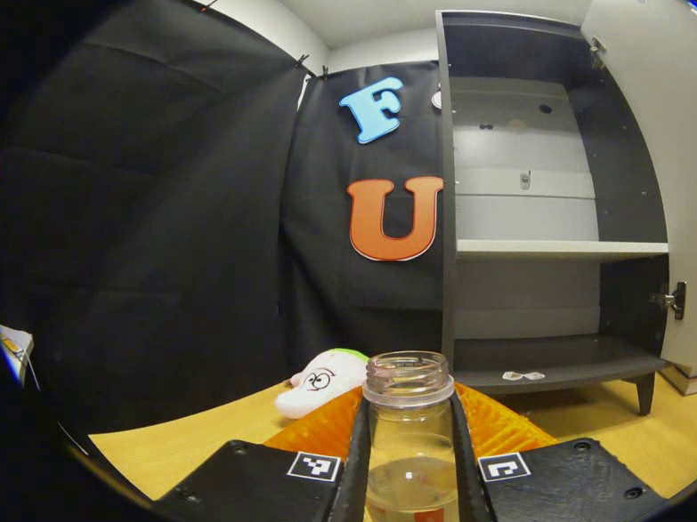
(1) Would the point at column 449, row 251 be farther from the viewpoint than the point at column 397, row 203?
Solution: no
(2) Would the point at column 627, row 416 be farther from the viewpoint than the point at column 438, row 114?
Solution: no
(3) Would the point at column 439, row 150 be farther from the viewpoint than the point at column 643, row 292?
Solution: yes
